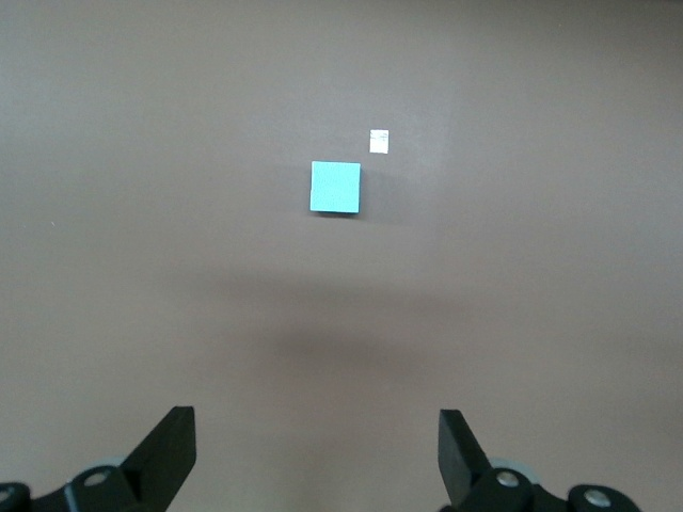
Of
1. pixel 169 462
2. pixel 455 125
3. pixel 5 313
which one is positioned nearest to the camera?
pixel 169 462

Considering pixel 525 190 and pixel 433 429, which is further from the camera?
pixel 433 429

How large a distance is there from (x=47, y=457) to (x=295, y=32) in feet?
2.405

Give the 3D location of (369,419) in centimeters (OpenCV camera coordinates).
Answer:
(3.7, 23.8, 61.6)

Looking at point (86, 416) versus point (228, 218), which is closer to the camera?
point (228, 218)

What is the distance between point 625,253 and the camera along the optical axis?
570mm

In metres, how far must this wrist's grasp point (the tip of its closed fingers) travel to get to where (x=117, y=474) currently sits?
0.076

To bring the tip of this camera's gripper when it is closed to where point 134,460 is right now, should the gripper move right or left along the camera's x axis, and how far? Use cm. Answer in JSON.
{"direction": "left", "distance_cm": 4.9}

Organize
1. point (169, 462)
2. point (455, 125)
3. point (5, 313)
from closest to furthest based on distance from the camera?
point (169, 462), point (455, 125), point (5, 313)

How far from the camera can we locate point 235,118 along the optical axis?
56.2cm

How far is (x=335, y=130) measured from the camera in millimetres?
560

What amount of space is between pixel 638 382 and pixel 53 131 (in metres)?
0.906

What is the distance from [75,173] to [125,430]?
15.36 inches

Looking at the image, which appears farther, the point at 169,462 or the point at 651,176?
the point at 651,176

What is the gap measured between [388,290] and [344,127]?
23.4 cm

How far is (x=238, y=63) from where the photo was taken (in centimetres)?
55.1

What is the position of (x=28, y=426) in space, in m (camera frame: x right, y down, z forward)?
(-0.489, 0.256, 0.634)

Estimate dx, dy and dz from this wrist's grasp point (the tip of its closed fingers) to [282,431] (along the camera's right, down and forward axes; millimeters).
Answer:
(-84, 196, 459)

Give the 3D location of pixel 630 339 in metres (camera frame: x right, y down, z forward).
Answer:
(0.409, 0.113, 0.587)

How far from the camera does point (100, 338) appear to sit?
0.612 meters

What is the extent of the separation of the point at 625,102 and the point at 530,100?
0.409 ft

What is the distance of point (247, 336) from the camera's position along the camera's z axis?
1.982ft

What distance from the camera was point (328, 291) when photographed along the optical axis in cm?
59.1

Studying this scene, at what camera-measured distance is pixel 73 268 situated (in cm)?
59.8

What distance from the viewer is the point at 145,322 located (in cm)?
60.6

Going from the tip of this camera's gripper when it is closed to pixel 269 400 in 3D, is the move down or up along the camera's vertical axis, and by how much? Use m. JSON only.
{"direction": "down", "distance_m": 0.147}

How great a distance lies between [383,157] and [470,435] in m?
0.476
